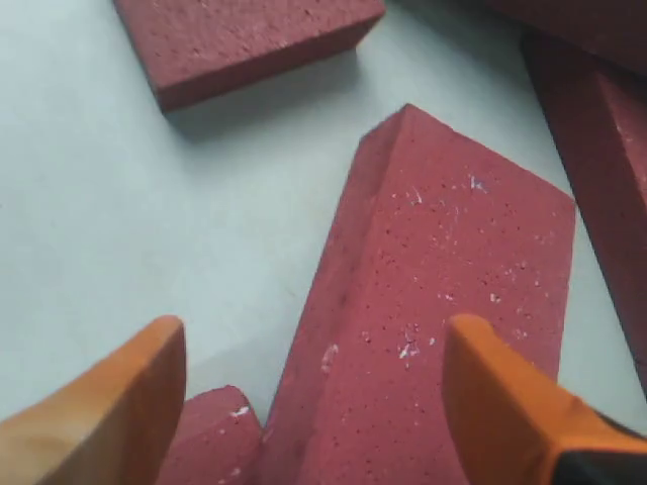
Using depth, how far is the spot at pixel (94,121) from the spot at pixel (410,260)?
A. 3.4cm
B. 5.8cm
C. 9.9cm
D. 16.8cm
D

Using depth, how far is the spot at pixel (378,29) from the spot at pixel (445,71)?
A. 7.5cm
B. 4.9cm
B

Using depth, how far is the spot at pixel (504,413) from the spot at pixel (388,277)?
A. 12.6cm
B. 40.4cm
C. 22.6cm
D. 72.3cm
A

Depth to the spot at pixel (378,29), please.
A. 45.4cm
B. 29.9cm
B

